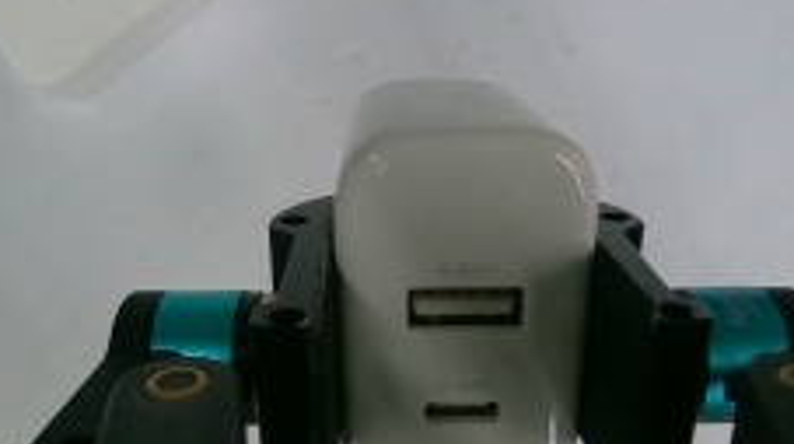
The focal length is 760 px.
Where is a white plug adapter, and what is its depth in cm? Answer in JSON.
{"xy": [463, 204], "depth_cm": 9.1}
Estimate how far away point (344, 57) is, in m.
0.268
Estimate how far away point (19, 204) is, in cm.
26.1
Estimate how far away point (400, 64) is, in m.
0.271
